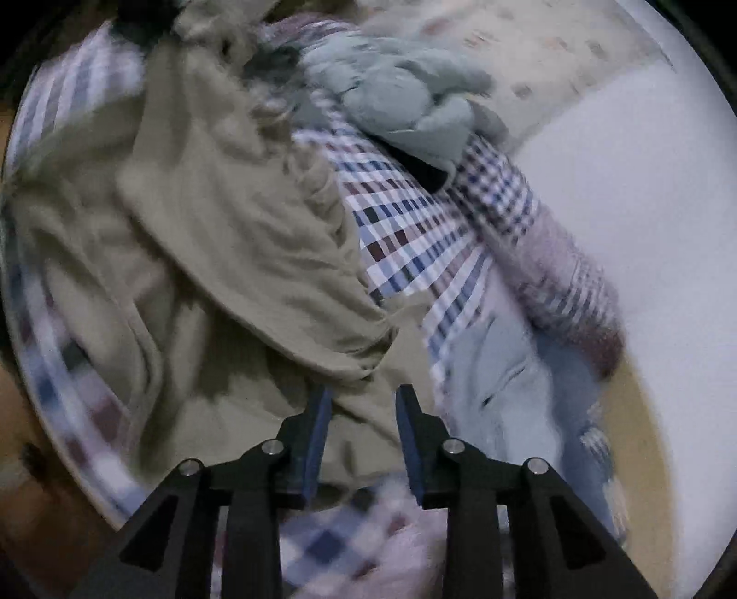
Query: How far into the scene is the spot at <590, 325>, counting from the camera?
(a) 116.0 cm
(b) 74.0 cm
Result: (b)
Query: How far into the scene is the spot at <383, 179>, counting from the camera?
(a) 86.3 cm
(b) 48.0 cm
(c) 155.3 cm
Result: (b)
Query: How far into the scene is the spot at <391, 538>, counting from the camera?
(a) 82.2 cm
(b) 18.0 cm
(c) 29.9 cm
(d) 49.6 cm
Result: (b)
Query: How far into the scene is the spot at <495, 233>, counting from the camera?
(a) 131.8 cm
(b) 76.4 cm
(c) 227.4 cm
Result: (b)
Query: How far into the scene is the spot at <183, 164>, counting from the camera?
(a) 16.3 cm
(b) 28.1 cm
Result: (a)
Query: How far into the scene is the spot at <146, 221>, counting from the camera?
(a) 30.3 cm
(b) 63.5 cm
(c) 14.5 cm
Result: (c)
